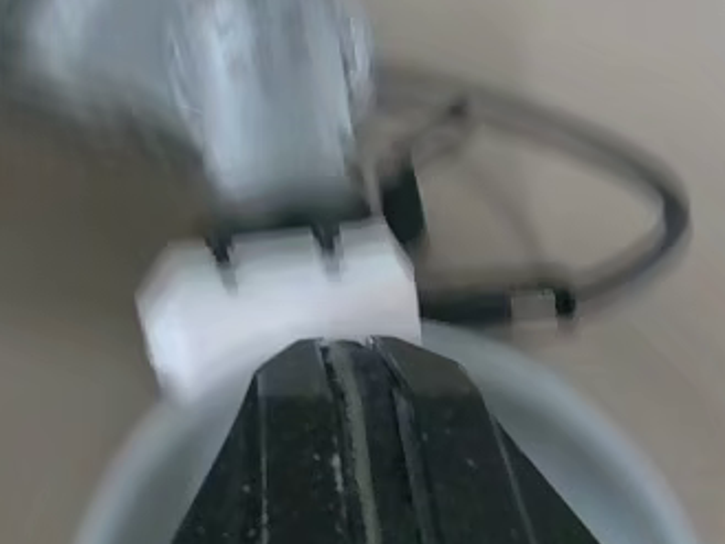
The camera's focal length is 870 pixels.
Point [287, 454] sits 67 millimetres from the camera.
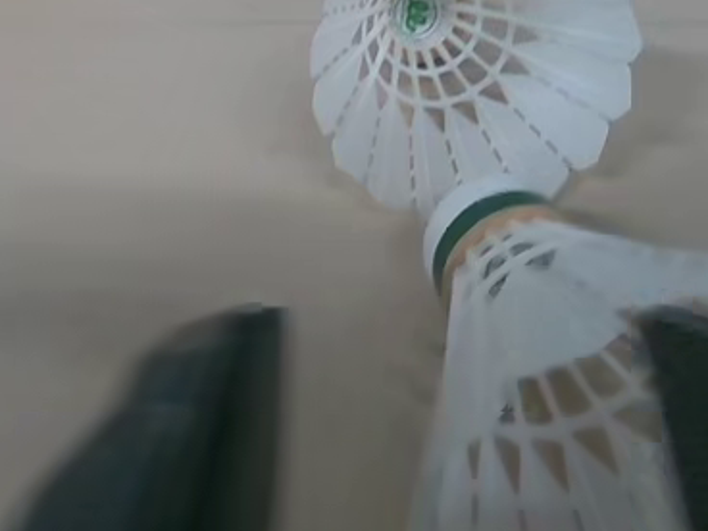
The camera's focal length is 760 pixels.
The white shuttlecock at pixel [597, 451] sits 104 millimetres from the camera.
